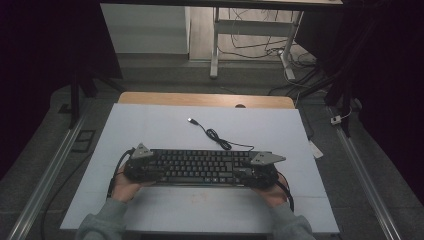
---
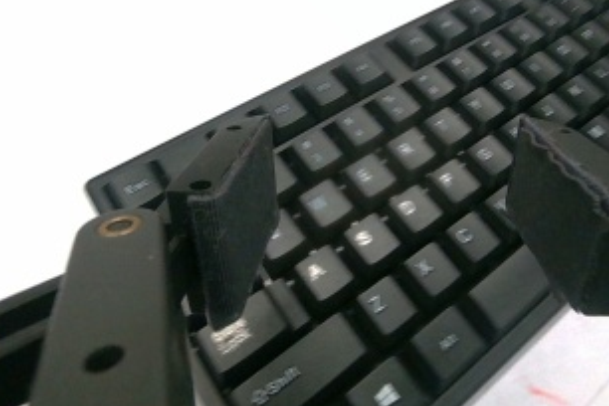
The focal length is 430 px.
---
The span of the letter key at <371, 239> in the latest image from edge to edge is 0.012 meters.
